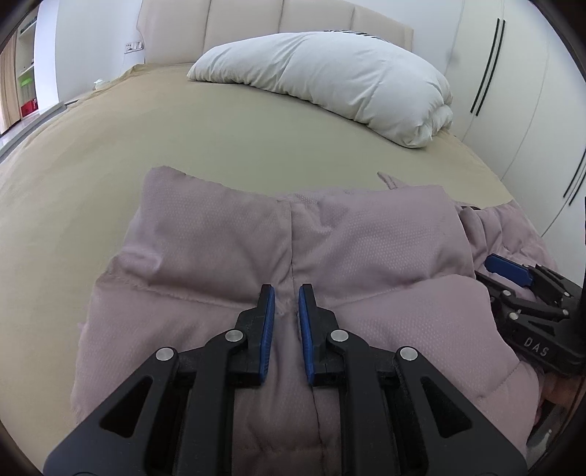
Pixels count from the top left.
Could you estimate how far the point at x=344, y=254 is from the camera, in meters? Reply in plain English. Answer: From where the picture was taken, the point at x=344, y=254 is about 0.134m away.
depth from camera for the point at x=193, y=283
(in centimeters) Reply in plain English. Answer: In camera coordinates, the point at x=193, y=283 has a depth of 12.0cm.
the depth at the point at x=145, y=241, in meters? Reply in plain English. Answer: The range from the camera to the point at x=145, y=241 is 0.122m.
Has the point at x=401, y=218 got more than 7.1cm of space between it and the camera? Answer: Yep.
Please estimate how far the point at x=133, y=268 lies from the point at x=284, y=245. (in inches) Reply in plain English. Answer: The actual distance between the point at x=133, y=268 and the point at x=284, y=245 is close to 3.8in.
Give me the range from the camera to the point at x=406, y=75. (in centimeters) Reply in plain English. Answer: The distance from the camera to the point at x=406, y=75 is 29.8cm.
